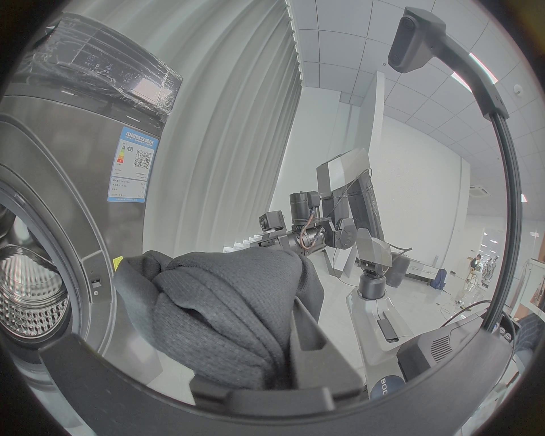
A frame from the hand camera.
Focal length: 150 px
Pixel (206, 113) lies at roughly 27 inches from the camera.
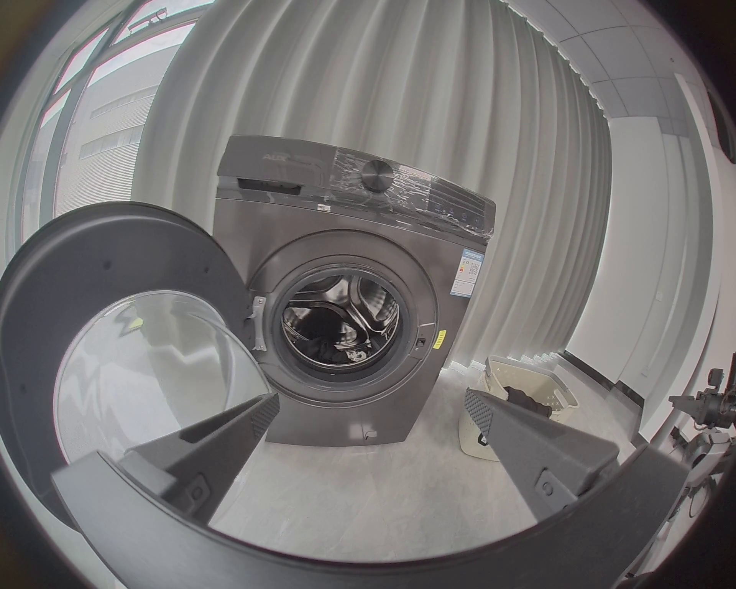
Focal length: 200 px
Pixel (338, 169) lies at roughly 12 inches from the camera.
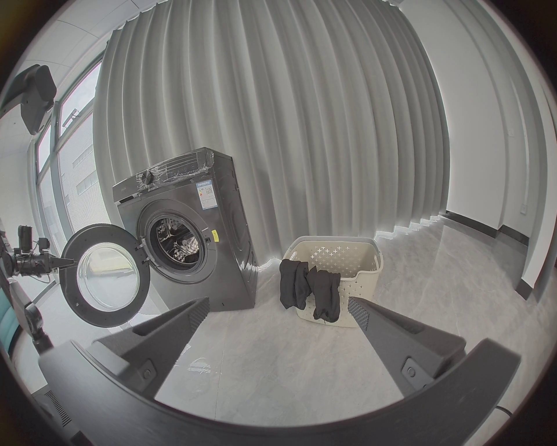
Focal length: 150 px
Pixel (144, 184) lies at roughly 20 inches from the camera.
